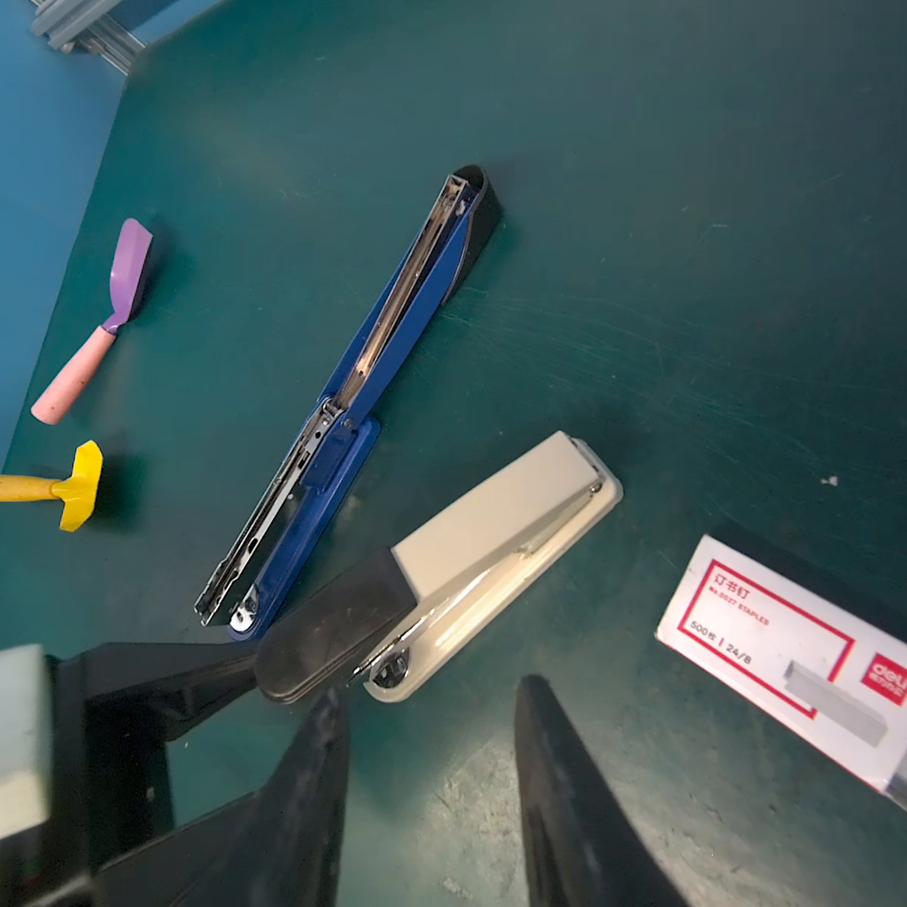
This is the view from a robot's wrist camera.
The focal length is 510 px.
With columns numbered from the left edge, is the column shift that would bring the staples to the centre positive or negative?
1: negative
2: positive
1
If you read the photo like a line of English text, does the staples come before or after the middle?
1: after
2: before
1
